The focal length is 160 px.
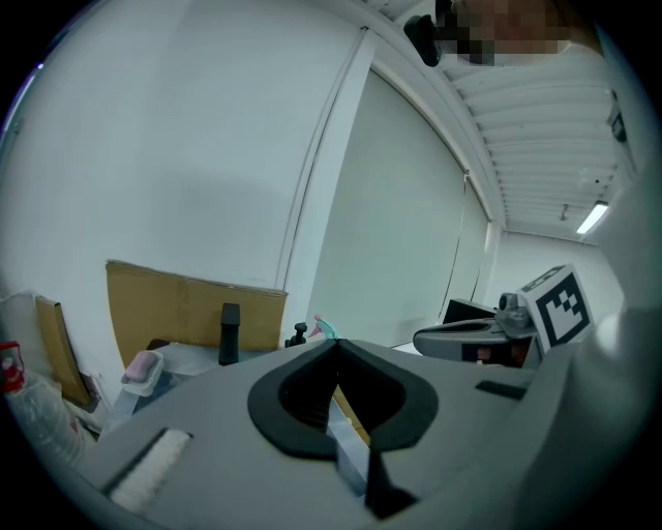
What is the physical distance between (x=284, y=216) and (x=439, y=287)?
1.615 metres

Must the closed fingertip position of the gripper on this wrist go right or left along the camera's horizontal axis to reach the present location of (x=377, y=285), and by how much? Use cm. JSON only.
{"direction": "right", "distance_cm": 26.4}

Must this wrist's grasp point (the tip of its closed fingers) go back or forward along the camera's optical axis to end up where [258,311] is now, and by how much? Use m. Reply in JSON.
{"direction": "forward", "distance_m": 0.328}

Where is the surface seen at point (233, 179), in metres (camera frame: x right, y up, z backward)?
(-0.287, 0.245, -0.375)

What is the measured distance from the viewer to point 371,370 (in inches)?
2.72

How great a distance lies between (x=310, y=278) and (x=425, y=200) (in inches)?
42.76

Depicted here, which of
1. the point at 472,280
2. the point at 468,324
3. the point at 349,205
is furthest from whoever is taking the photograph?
the point at 472,280

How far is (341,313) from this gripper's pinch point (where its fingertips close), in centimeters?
76.5

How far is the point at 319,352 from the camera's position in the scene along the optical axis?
0.285 ft

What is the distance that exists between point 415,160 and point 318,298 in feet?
3.754

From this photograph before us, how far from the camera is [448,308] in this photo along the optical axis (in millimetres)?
906

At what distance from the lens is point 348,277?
0.813 metres

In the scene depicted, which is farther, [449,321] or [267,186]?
[449,321]

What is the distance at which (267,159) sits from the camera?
0.408 metres

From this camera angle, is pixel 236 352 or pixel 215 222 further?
pixel 215 222

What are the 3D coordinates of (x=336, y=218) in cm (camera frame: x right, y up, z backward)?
(1.9, 21.3, -71.5)

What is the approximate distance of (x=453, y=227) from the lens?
138.8 cm

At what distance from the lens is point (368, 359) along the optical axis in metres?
0.075

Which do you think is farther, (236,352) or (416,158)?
(416,158)

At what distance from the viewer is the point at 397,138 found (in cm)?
81.5

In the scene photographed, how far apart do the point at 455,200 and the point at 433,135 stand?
703mm

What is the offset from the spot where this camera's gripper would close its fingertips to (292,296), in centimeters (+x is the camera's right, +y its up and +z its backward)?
(-14.3, -5.4, -39.5)

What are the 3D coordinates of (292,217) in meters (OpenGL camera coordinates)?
(-0.129, 0.148, -0.477)

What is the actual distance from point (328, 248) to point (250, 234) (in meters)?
0.370

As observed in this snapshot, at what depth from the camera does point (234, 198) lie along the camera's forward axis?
0.388 meters

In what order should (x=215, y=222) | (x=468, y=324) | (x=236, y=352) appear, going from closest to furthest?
(x=468, y=324) → (x=236, y=352) → (x=215, y=222)

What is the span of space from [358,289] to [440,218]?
3.386 feet
